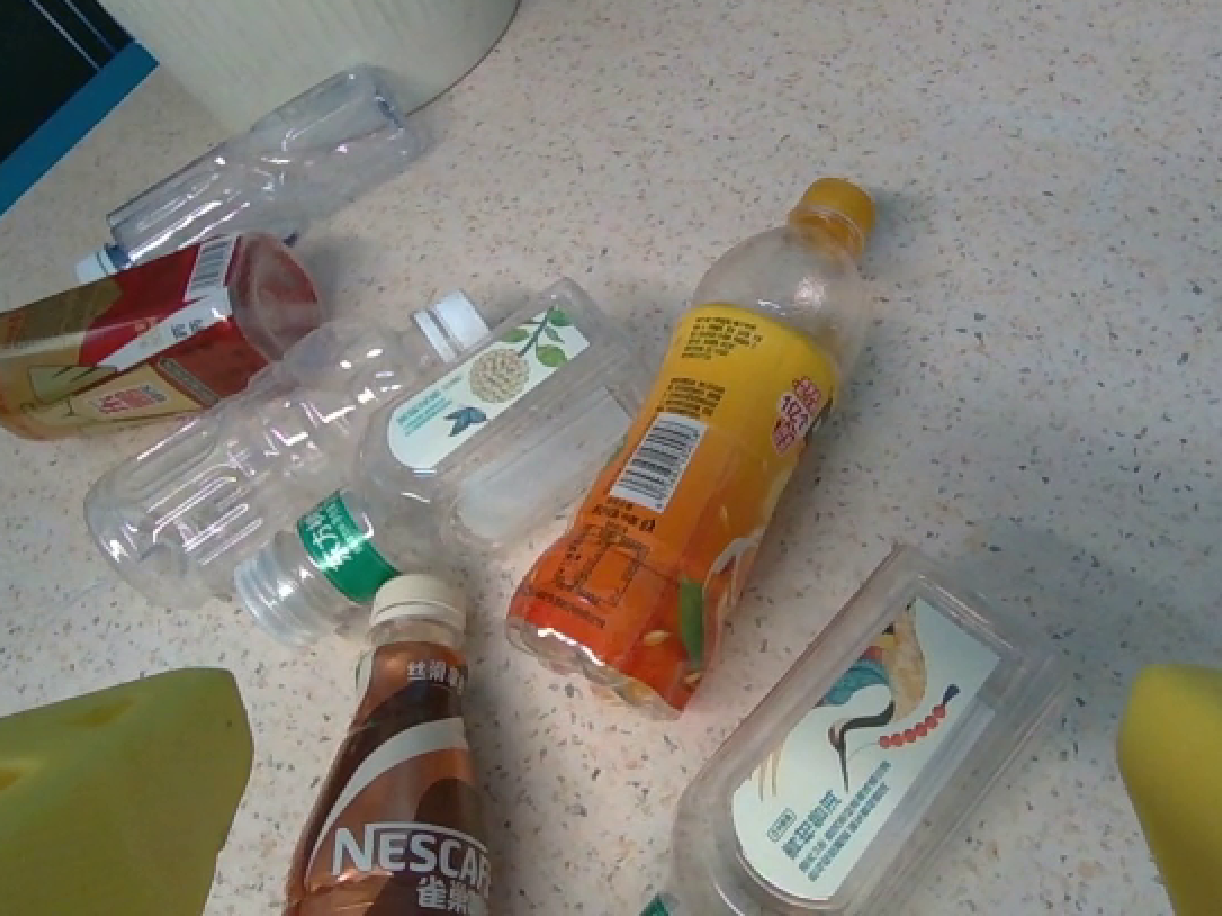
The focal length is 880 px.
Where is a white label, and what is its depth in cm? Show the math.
Pixel: (878, 748)
Edge pixels: (758, 875), (957, 628)
Span in pixels = √((957 - 758)² + (875 - 628)²) = 317 px
Actual span ≈ 7.7 cm
Depth = focal length · actual span / span in pixels = 880 · 7.7 / 317 = 21.4 cm
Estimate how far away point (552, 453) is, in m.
0.310
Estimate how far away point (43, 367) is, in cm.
37.9
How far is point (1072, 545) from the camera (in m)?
0.286
